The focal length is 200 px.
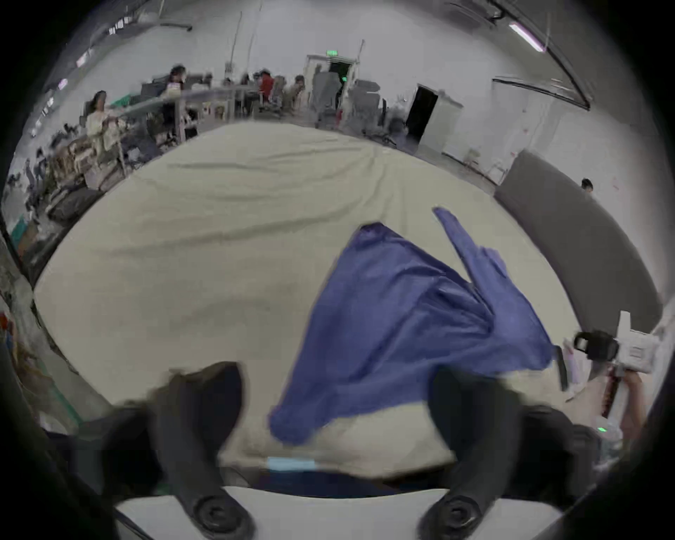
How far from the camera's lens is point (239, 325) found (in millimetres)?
228

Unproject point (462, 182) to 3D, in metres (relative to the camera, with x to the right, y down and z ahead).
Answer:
(0.894, -0.638, 1.162)

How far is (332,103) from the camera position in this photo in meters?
2.819

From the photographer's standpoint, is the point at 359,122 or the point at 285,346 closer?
the point at 285,346

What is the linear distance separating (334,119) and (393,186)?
400.3cm

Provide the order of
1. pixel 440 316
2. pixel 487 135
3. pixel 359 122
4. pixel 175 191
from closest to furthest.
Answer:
pixel 440 316 → pixel 175 191 → pixel 359 122 → pixel 487 135

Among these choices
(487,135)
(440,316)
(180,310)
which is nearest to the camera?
(180,310)

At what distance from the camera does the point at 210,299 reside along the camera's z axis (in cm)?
23.7

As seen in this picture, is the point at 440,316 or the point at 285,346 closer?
the point at 285,346

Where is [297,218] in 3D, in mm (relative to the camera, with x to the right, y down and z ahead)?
(-80, -106, 389)

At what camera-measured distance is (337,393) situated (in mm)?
202

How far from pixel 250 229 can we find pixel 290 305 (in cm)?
17.1

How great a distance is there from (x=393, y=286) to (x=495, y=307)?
0.250 metres

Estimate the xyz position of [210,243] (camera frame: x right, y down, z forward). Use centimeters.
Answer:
(-21.7, -4.8, 29.6)

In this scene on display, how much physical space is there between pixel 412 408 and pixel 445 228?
501 millimetres

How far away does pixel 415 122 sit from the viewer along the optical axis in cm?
525.3

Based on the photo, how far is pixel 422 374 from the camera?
0.234m

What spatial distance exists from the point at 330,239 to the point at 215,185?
1.080 ft

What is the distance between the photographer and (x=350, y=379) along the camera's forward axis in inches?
8.53

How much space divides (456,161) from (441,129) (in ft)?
4.724

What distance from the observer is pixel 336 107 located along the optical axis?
2.951 m

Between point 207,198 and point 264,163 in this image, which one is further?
point 264,163

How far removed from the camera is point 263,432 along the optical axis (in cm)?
15.8
